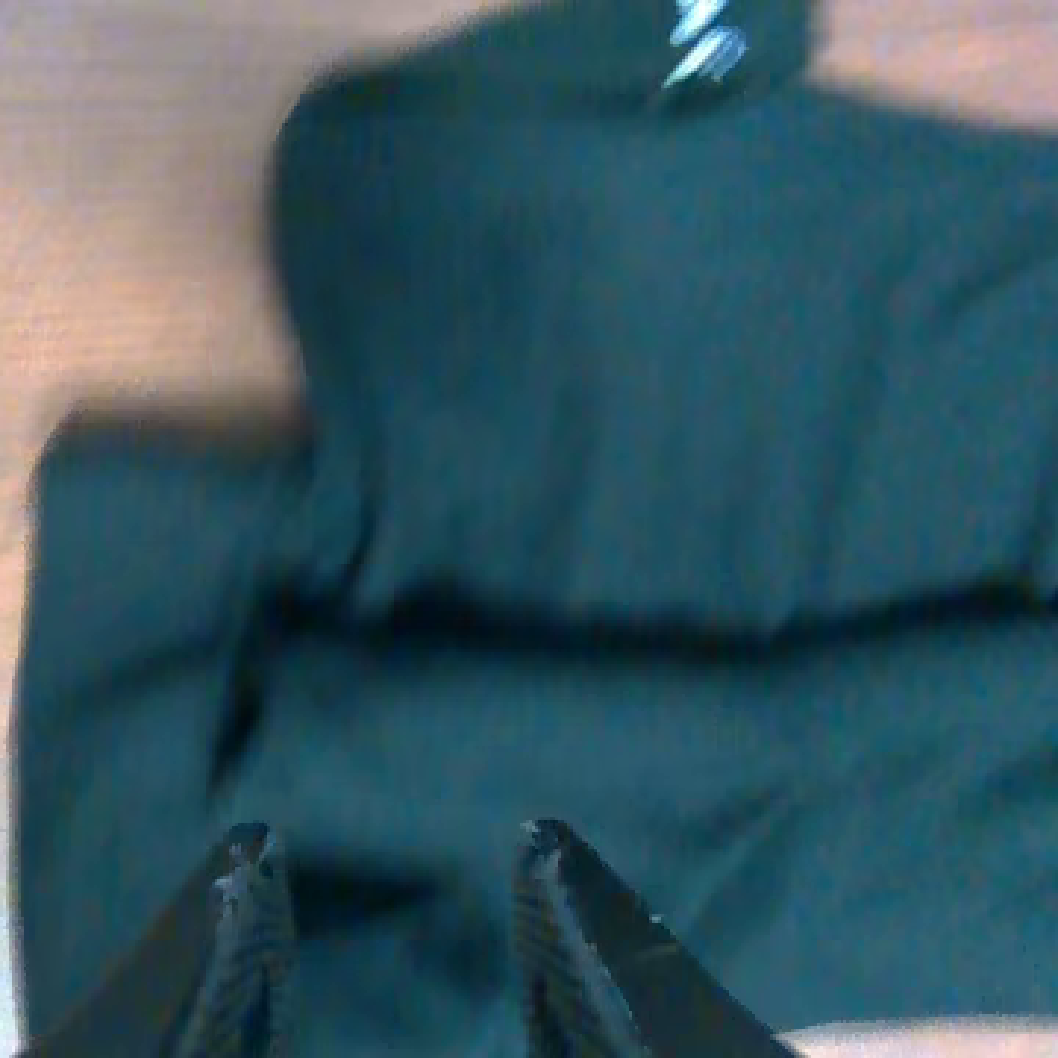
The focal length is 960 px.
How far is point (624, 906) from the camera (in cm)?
7.5
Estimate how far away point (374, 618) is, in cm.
29.7
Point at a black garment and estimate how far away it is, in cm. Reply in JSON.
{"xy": [783, 548], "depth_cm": 31.7}
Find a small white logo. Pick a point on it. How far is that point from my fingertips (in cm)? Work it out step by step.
Where the fingertips would meet: at (391, 867), depth ≈ 9.5 cm
Small white logo: at (709, 60), depth ≈ 32.0 cm
Forward = object depth − fingertip depth = 32.0 − 9.5 = 22.5 cm
Right of the fingertips ≈ 10.5 cm
Down from the fingertips ≈ -19.2 cm
Distance = √(forward² + right² + down²) = √(22.5² + 10.5² + (-19.2)²) = 31.4 cm
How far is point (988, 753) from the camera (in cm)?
31.7
